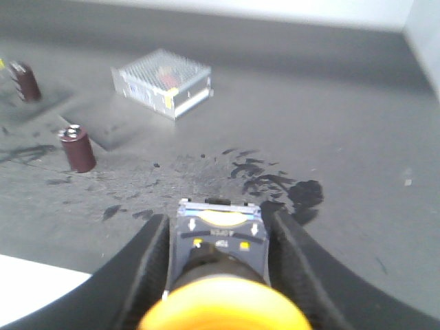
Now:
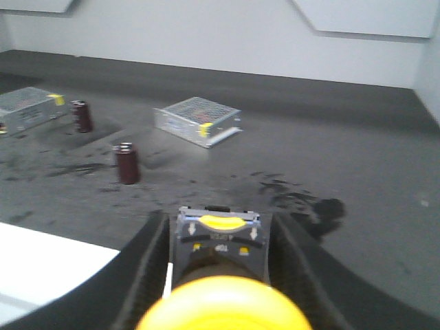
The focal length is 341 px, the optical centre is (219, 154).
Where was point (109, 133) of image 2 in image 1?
[60, 103]
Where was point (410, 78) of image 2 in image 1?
[399, 18]
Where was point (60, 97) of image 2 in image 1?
[1, 60]
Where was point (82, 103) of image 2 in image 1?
[24, 70]
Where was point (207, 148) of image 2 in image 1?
[173, 119]
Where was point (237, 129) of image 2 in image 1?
[207, 94]
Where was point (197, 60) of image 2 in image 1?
out of view
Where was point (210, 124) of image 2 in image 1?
[177, 90]
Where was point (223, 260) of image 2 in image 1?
on the gripper
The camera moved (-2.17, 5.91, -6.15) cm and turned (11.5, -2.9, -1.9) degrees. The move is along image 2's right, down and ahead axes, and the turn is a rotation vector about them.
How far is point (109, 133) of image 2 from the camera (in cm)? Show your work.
In image 1: (60, 103)
Lens distortion: small
Corrected for the turn = (60, 103) rotated by (-11.5, 2.9, 1.9) degrees = (83, 167)
Disparity in y = 167 - 133 = 34 px
Pixels from centre = 167 - 154 = 13 px
Depth = (focal length · move down - pixels from centre · move ahead) / disparity = (341 · 5.91 - 13 · (-6.15)) / 34 = (2015.31 - (-79.95)) / 34 = 2095.26 / 34 = 61.6 cm
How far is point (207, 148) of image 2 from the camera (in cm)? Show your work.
In image 1: (173, 119)
Lens distortion: small
Corrected for the turn = (173, 119) rotated by (-11.5, 2.9, 1.9) degrees = (191, 186)
Disparity in y = 186 - 148 = 38 px
Pixels from centre = 186 - 154 = 32 px
Depth = (focal length · move down - pixels from centre · move ahead) / disparity = (341 · 5.91 - 32 · (-6.15)) / 38 = (2015.31 - (-196.8)) / 38 = 2212.11 / 38 = 58.2 cm
